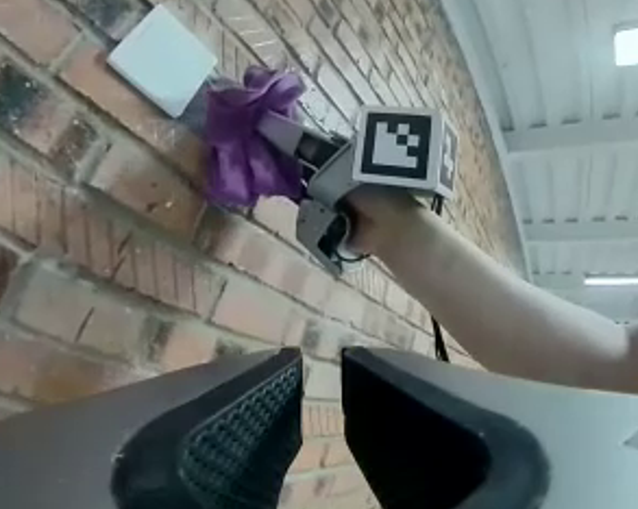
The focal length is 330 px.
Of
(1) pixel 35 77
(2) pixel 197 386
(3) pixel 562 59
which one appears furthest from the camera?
(3) pixel 562 59

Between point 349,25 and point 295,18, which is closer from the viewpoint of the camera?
point 295,18

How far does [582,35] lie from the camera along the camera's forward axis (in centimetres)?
111.0

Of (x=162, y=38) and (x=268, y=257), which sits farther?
(x=268, y=257)

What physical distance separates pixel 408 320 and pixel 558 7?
1.546 meters

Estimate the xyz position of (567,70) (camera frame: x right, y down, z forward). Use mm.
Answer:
(1345, -891, 1324)

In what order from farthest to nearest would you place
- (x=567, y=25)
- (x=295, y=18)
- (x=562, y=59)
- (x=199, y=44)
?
1. (x=562, y=59)
2. (x=567, y=25)
3. (x=295, y=18)
4. (x=199, y=44)

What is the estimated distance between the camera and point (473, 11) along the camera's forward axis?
3.978 ft

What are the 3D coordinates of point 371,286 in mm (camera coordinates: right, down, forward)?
(95, 59, 609)

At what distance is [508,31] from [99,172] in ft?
5.966

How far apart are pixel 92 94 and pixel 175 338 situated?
246 mm

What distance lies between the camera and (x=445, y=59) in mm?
927

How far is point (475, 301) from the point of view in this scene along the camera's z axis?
0.846 feet

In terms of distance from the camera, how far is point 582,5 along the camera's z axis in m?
0.974

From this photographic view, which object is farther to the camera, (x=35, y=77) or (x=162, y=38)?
(x=162, y=38)

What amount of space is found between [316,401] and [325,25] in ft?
1.990

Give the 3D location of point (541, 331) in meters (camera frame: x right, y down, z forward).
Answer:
(0.173, 0.068, 0.240)

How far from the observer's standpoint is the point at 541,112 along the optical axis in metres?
1.651

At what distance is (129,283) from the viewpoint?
28.0 cm

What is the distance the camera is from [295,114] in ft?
1.065

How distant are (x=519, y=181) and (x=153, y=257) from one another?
264.6 cm

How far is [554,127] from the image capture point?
5.589 ft

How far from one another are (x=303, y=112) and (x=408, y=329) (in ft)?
1.775
